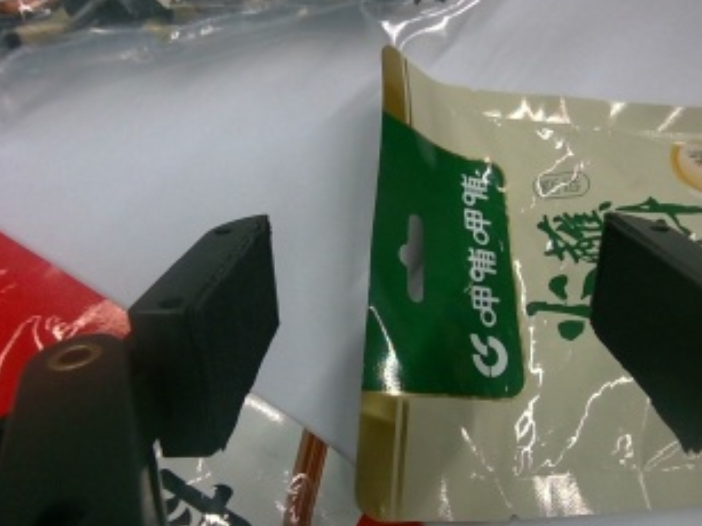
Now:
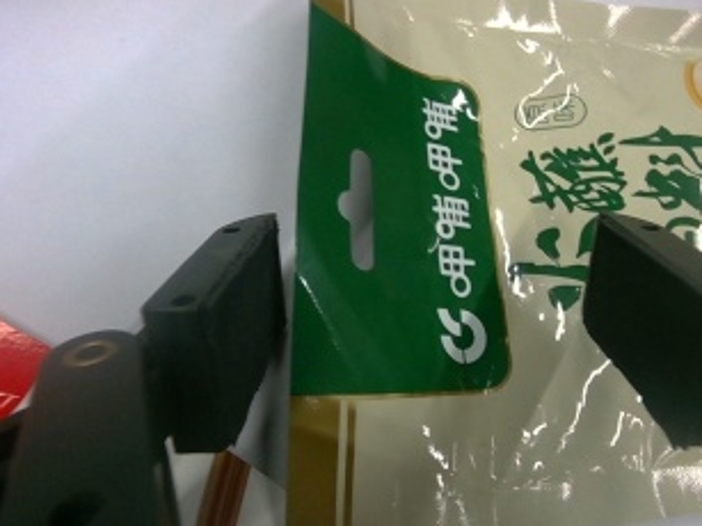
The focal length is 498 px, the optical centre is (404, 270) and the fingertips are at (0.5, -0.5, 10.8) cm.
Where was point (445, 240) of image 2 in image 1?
[476, 282]
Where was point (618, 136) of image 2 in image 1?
[615, 204]
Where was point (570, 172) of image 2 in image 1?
[576, 232]
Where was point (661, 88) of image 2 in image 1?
[651, 166]
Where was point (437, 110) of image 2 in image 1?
[472, 184]
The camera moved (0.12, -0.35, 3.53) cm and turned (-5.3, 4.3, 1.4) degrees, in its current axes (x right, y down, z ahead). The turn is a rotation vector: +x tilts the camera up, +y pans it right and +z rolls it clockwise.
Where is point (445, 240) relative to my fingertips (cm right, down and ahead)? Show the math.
Match in image 1: (476, 282)
Lens distortion: small
With the camera's turn undone = (476, 282) rotated by (5.3, -4.3, -1.4) degrees = (438, 235)
Disparity in x = 438 - 445 = -7 px, too small to triangulate
Depth: about 10.7 cm
Right of the camera = (x - centre x) * depth / focal length = (445 - 404) * 10.7 / 498 = 0.9 cm
Down from the camera = (y - centre y) * depth / focal length = (240 - 270) * 10.7 / 498 = -0.6 cm
Offset = (right, down, depth) - fingertips = (0.9, -0.6, 10.7) - (0.5, -0.5, 10.8) = (0.4, -0.1, -0.1) cm
Would closing now pinch that exact spot? yes
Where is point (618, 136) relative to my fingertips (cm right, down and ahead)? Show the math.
Match in image 1: (615, 204)
Lens distortion: small
With the camera's turn undone = (615, 204) rotated by (5.3, -4.3, -1.4) degrees = (573, 154)
Disparity in x = 573 - 618 = -45 px
Pixels from centre = 573 - 404 = 169 px
Depth = (focal length * move right - pixels from centre * move ahead) / disparity = (498 * 0.12 - 169 * 3.53) / (-45) = (59.76 - 596.57) / (-45) = -536.81 / (-45) = 11.9 cm
Right of the camera = (x - centre x) * depth / focal length = (618 - 404) * 11.9 / 498 = 5.1 cm
Down from the camera = (y - centre y) * depth / focal length = (136 - 270) * 11.9 / 498 = -3.2 cm
Offset = (right, down, depth) - fingertips = (5.1, -3.2, 11.9) - (0.5, -0.5, 10.8) = (4.6, -2.7, 1.1) cm
Would closing now pinch that exact spot? no
